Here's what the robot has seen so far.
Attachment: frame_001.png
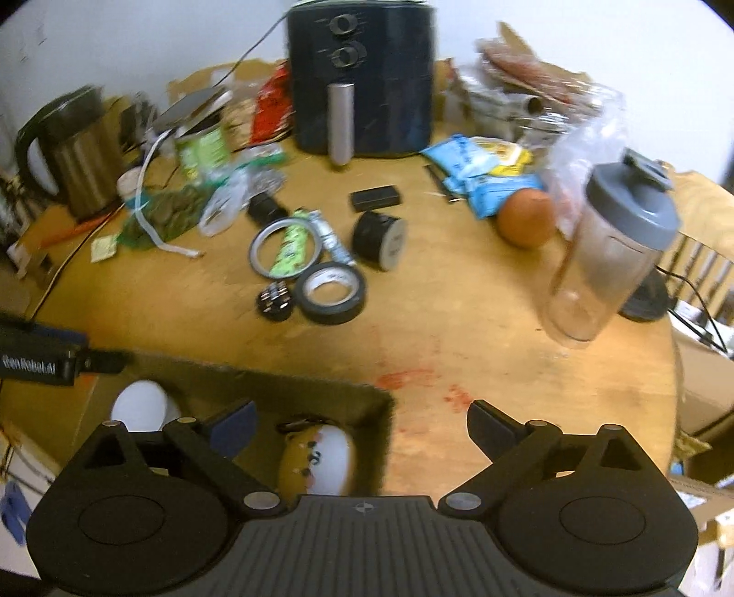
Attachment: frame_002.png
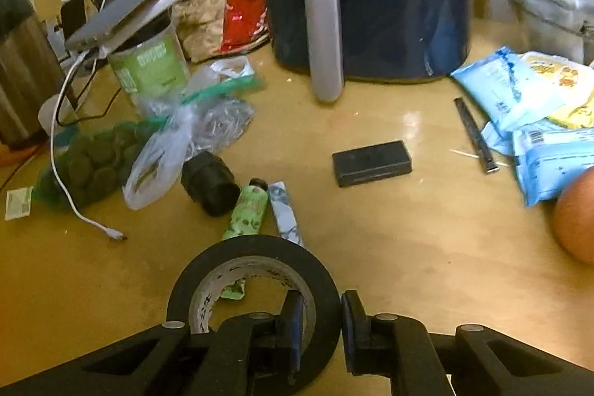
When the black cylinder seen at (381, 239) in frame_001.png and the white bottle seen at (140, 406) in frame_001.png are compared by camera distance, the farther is the black cylinder.
